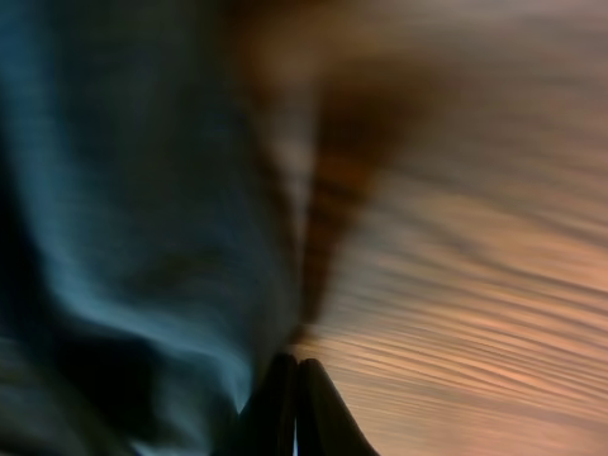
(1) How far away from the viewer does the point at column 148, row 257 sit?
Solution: 9.0 cm
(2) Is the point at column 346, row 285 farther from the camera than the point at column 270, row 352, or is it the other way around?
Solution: the point at column 270, row 352
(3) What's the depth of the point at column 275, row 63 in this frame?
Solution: 5.3 cm
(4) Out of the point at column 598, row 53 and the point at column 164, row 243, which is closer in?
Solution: the point at column 598, row 53
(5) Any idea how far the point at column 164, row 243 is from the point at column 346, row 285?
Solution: 3.9 cm
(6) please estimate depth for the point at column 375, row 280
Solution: 8.3 cm
